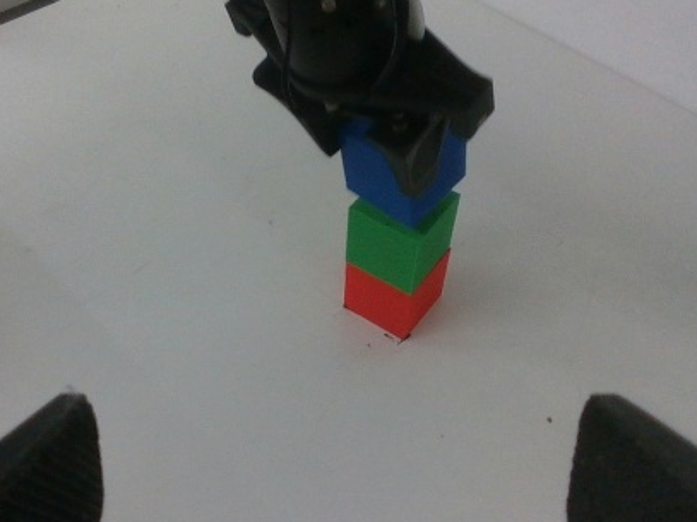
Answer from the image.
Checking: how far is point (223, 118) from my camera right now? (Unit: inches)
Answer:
Roughly 26.1 in.
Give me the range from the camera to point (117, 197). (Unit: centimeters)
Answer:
Maybe 59.8 cm.
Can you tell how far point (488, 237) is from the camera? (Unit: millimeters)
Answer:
Approximately 596 mm.
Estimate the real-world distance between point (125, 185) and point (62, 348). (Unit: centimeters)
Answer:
It comes to 15.7 cm.
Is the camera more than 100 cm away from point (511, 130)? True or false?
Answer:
false
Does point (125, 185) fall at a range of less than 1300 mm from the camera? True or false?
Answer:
true
